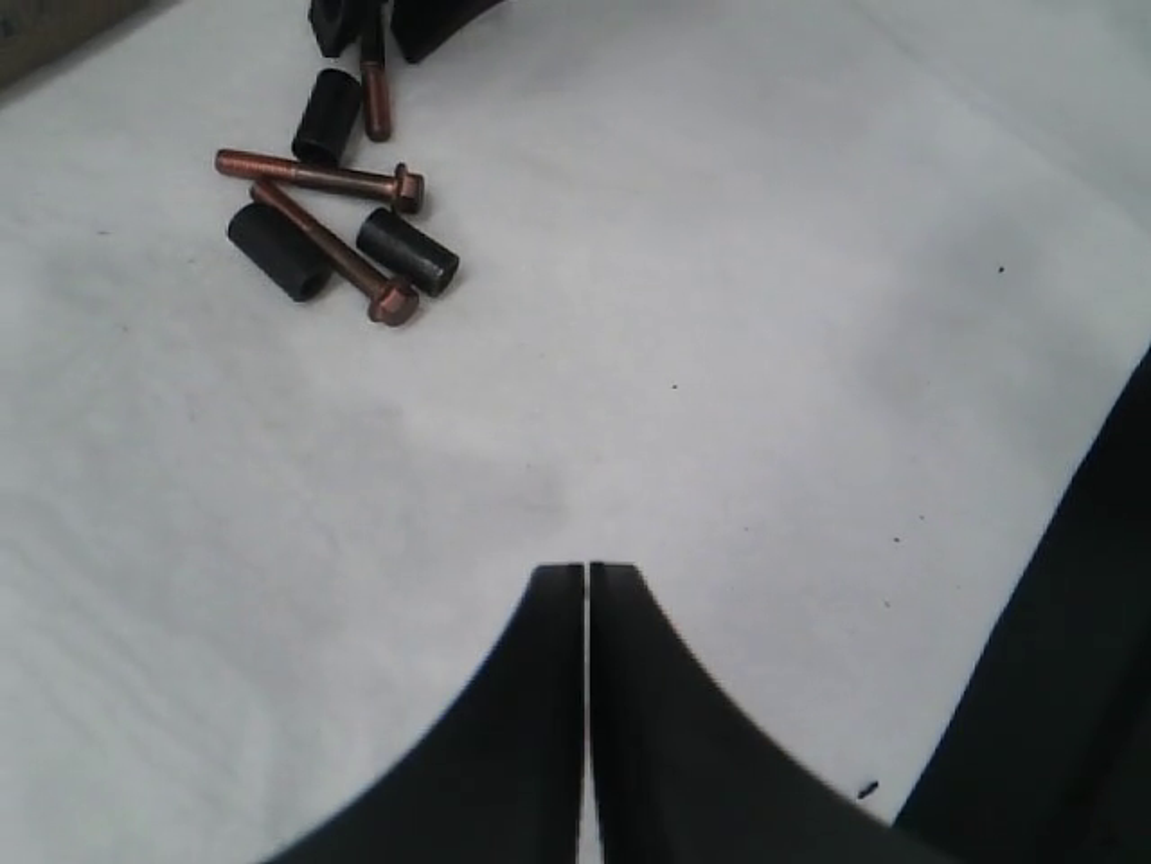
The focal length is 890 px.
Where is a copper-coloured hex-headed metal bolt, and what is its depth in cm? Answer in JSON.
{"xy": [392, 301], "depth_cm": 31.1}
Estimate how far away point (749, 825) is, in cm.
6.2
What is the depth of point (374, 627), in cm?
28.9
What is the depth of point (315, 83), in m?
0.338
